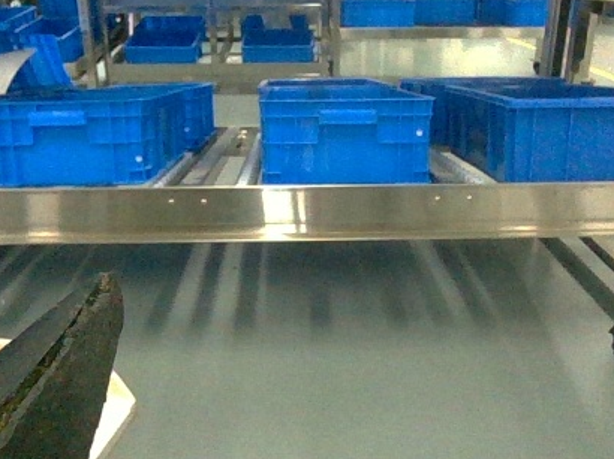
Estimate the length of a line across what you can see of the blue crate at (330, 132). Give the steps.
Real span: about 30.4 cm
Edges: (262, 132), (427, 132)
Span in the image = 427 - 262 = 165 px
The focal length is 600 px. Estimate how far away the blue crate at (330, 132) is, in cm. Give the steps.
Distance = focal length * real span / span in the image = 600 * 30.4 / 165 = 110.5 cm
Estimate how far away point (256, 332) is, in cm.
143.1
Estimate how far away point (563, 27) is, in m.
1.728
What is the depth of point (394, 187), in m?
1.076
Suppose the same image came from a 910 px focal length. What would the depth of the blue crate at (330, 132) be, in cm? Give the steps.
Distance = focal length * real span / span in the image = 910 * 30.4 / 165 = 167.7 cm
